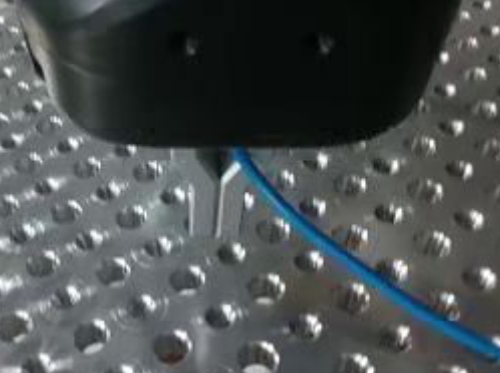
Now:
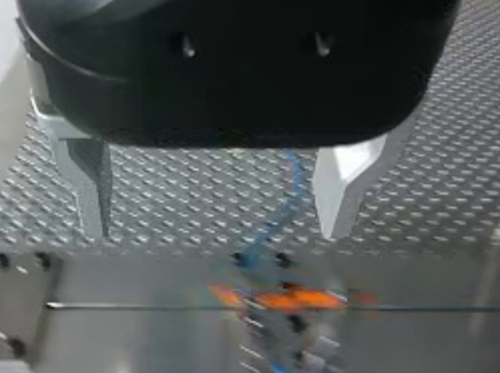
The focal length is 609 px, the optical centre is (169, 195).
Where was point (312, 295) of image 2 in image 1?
out of view
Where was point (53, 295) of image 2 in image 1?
out of view
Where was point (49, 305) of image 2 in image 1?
out of view
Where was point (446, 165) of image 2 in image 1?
out of view
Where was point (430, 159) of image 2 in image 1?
out of view
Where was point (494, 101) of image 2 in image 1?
out of view
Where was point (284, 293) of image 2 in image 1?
out of view
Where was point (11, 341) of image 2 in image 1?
out of view
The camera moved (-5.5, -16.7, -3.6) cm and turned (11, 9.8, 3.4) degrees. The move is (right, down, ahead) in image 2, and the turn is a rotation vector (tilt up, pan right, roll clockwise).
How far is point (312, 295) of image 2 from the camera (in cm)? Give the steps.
In image 1: out of view, so can't triangulate
Depth ≈ 40.5 cm
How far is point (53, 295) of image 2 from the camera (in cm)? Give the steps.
In image 1: out of view, so can't triangulate
Depth ≈ 41.2 cm
